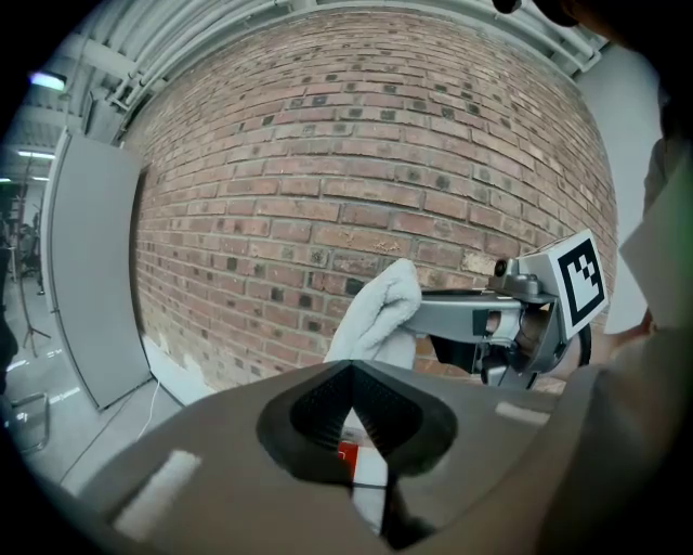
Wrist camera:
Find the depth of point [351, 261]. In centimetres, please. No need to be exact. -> 39
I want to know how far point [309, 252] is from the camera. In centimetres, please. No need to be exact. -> 40
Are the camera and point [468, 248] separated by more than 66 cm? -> no
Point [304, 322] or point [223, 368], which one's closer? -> point [304, 322]
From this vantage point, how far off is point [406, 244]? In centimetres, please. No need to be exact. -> 37
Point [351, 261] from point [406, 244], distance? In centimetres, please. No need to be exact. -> 14
